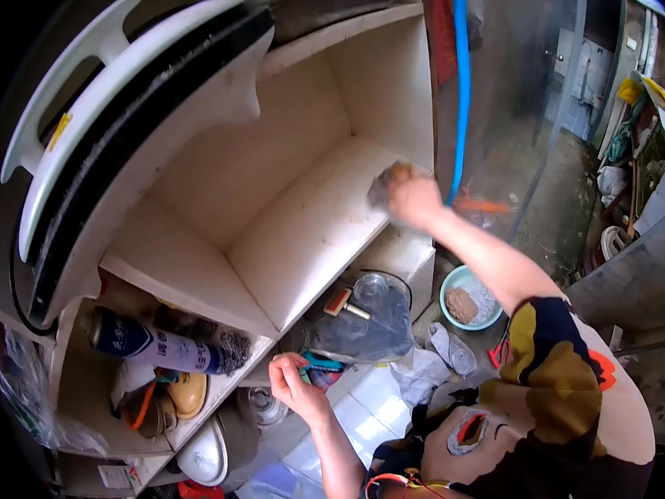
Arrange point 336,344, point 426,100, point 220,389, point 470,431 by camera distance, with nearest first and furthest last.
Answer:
point 470,431 → point 426,100 → point 220,389 → point 336,344

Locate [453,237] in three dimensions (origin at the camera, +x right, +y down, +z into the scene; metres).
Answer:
(0.186, -0.020, 0.366)

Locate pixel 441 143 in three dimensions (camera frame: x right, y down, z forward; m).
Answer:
(0.296, -0.303, 0.631)

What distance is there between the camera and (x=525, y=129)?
1.429 meters

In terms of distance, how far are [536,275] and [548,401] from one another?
0.211 metres

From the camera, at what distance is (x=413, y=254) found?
81.6cm

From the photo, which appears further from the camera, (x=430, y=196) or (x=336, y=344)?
(x=336, y=344)

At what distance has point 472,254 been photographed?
341 mm

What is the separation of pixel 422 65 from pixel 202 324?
0.632 metres

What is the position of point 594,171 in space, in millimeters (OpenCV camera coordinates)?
(2131, -710, 1195)

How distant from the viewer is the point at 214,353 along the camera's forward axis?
0.437 metres

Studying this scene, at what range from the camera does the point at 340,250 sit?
1.616ft

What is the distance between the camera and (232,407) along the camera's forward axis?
656mm

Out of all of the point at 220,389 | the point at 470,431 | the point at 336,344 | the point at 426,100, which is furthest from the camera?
the point at 336,344

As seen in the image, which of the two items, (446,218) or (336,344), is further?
(336,344)

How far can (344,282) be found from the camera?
0.794 m

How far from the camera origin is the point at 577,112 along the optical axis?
4.917 feet

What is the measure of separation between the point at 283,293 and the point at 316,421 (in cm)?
24.9

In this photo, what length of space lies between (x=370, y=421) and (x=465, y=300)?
2080 millimetres

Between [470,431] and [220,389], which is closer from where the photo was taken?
[470,431]

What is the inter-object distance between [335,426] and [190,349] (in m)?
0.281

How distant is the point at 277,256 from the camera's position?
0.533 metres

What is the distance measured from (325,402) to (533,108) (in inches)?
90.73
